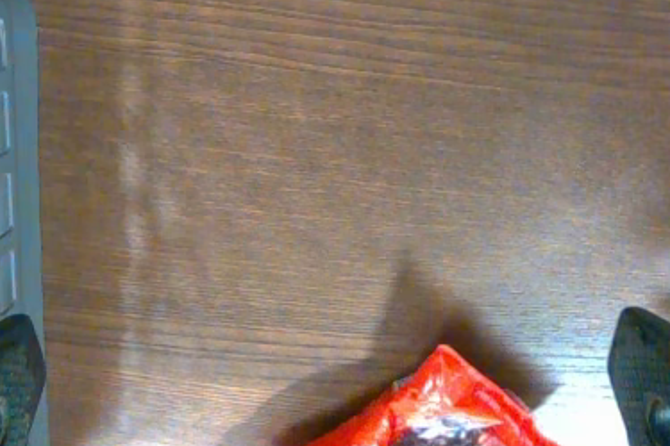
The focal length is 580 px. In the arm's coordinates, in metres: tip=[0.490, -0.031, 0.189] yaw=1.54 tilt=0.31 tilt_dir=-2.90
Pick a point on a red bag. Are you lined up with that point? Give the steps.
Red bag: at (445, 407)
Spot straight below the gripper: (361, 145)
Offset right in the image ≈ 0.044 m
Offset up in the image ≈ -0.121 m
Image right, in the arm's axes = (cos(yaw), sin(yaw)) = (cos(1.54), sin(1.54)) = (0.031, 1.000)
Image up, in the arm's axes = (-sin(yaw), cos(yaw)) = (-1.000, 0.031)
Move = offset right · image right + offset up · image up = 0.044 · (0.031, 1.000) + (-0.121) · (-1.000, 0.031) = (0.122, 0.040) m
Goal = tip + move = (0.490, -0.031) + (0.122, 0.040) = (0.612, 0.009) m
Length of the move = √(0.122² + 0.040²) = 0.128 m
Lined up (within 0.02 m)? 0.128 ≥ 0.02, so no
